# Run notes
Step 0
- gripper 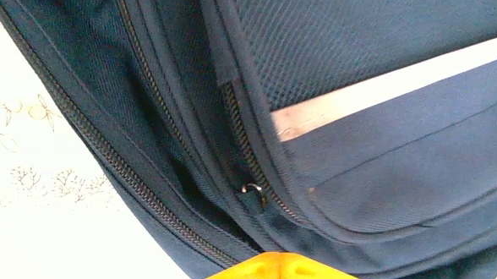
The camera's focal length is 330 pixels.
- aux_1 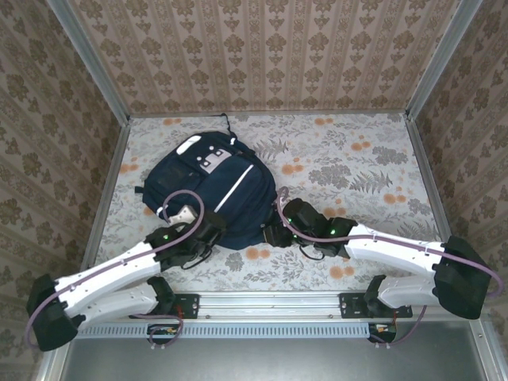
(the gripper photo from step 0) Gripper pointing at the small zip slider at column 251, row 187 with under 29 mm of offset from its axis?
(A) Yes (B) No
A
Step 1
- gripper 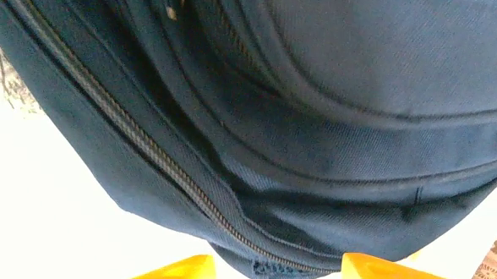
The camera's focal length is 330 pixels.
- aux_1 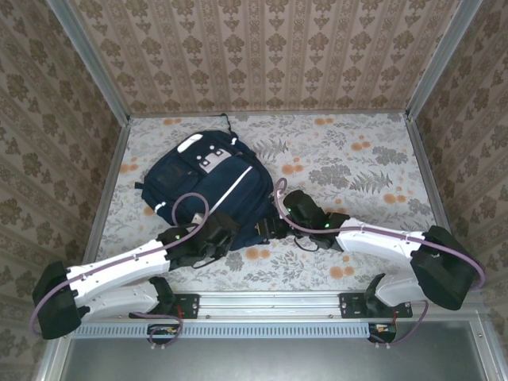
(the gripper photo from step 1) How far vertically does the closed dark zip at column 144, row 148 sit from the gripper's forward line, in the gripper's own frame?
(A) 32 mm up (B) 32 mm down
A
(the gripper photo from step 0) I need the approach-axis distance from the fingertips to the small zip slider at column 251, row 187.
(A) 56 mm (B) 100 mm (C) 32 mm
C
